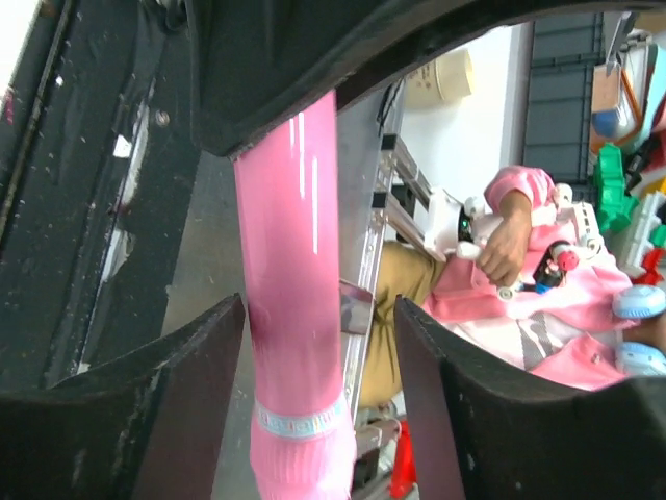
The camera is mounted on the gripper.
**The spot at pixel (542, 61) is how far from the camera, in metres?**
2.094 m

**How far away does the spot at pixel (18, 77) sit from the point where this was shot, in metres?**
0.237 m

**Could you check if the spot at pixel (562, 297) is closer to the camera than 0.8 m? (yes/no)**
no

**Work out how far the spot at pixel (154, 315) is from the camera's viewpoint. Answer in metres.**
0.329 m

**Quick check: how far is the spot at pixel (487, 336) from the spot at pixel (571, 132), in metres?**
1.441 m

**Distance from the spot at pixel (18, 77) to the spot at pixel (154, 315), in metres?**
0.183 m

**Camera distance of the spot at pixel (436, 295), in metres?**
1.095 m

